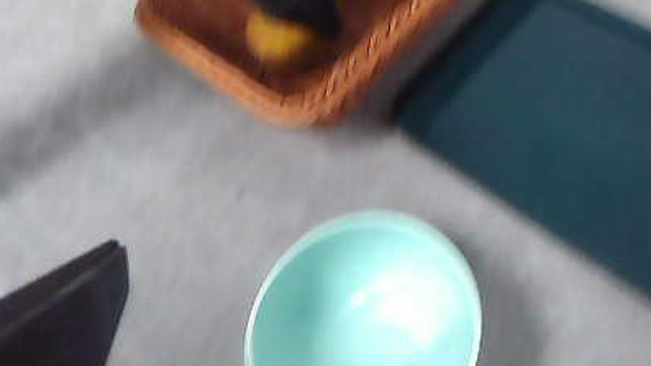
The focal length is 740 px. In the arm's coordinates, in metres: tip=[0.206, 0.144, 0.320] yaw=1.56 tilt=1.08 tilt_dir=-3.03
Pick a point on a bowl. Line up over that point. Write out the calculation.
Bowl: at (361, 337)
Going straight down, the gripper lands: below the picture
Error right in the picture ≈ -0.088 m
Error up in the picture ≈ 0.105 m
Picture right, in the arm's axes = (cos(yaw), sin(yaw)) = (cos(1.56), sin(1.56)) = (0.011, 1.000)
Picture up, in the arm's axes = (-sin(yaw), cos(yaw)) = (-1.000, 0.011)
Move = error right × picture right + error up × picture up = -0.088 × (0.011, 1.000) + 0.105 × (-1.000, 0.011) = (-0.106, -0.087) m
Target = tip + move = (0.206, 0.144) + (-0.106, -0.087) = (0.100, 0.057) m
Length of the move = √((-0.106)² + (-0.087)²) = 0.137 m
Already lined up (within 0.02 m)? 0.137 ≥ 0.02, so no
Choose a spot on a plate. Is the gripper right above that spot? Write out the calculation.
Plate: at (632, 145)
Going straight down, the gripper lands: below the picture
Error right in the picture ≈ 0.081 m
Error up in the picture ≈ 0.207 m
Picture right, in the arm's axes = (cos(yaw), sin(yaw)) = (cos(1.56), sin(1.56)) = (0.011, 1.000)
Picture up, in the arm's axes = (-sin(yaw), cos(yaw)) = (-1.000, 0.011)
Move = error right × picture right + error up × picture up = 0.081 × (0.011, 1.000) + 0.207 × (-1.000, 0.011) = (-0.206, 0.083) m
Target = tip + move = (0.206, 0.144) + (-0.206, 0.083) = (0.000, 0.227) m
Length of the move = √((-0.206)² + 0.083²) = 0.222 m
Lined up (within 0.02 m)? 0.222 ≥ 0.02, so no
